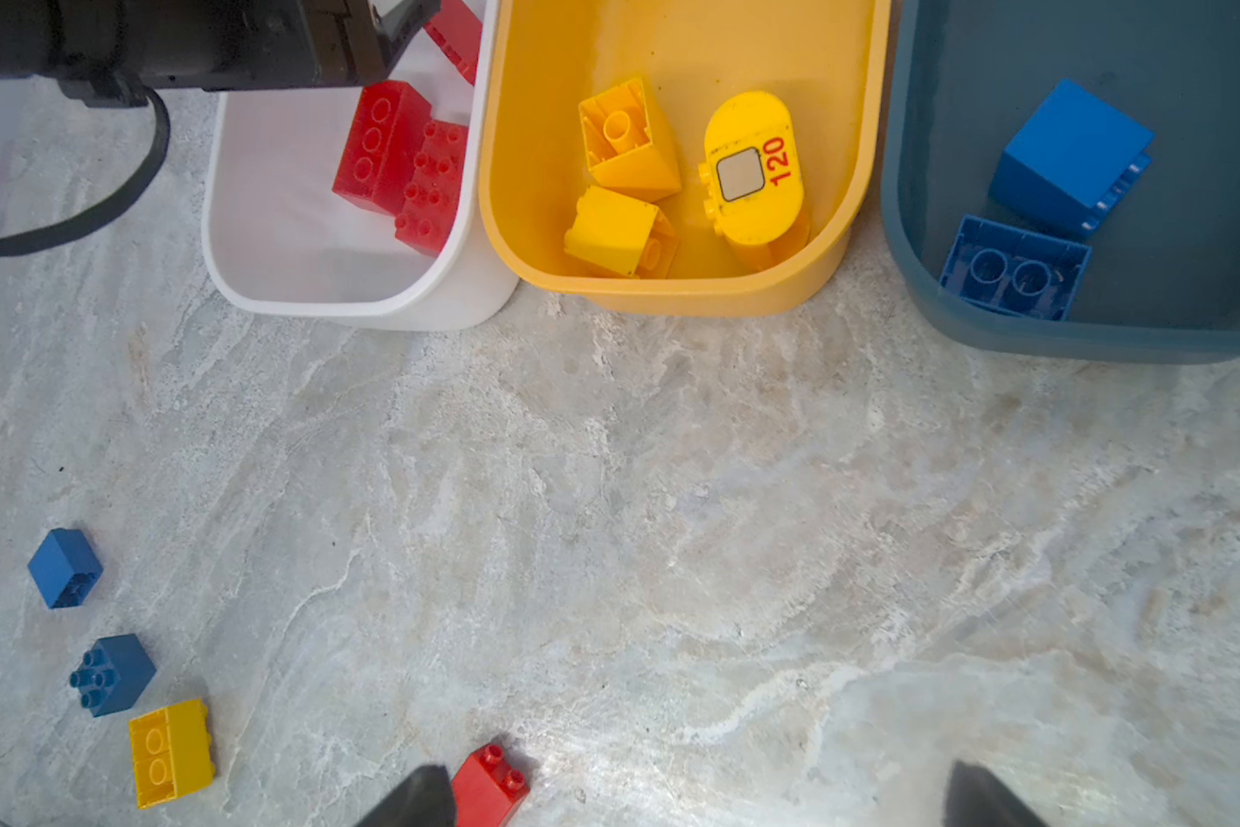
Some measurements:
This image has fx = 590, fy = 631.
Moving at the same steady speed straight from the camera, which could the gripper reach first, the blue brick located at (1072,163) or the yellow cube located at (169,734)?
A. the blue brick
B. the yellow cube
Answer: A
If the yellow cube located at (169,734) were shoved to the left across the picture, would it head toward the edge or the middle?
A. the edge
B. the middle
Answer: A
Pushing a blind up over this picture from the bottom, which disappears first: the blue brick located at (1072,163) or the yellow cube located at (169,734)?
A. the blue brick
B. the yellow cube
Answer: B
Counting items across the picture from one side, which side, left or right, should you count from for the blue brick located at (1072,163) to be counted before the yellow cube located at (169,734)?
A. right
B. left
Answer: A
